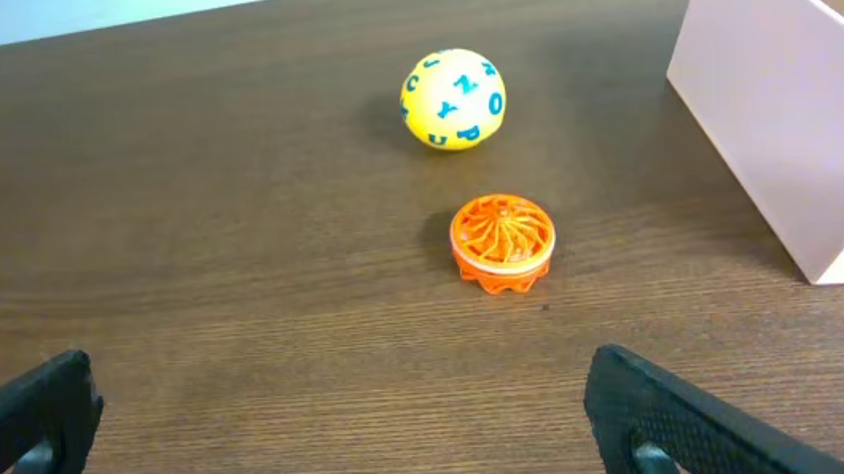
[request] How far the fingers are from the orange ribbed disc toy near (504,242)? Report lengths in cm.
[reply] 17.9 cm
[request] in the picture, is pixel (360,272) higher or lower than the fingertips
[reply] higher
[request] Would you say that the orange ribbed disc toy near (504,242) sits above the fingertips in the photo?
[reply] yes
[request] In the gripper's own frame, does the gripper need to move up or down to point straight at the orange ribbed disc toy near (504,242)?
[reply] down
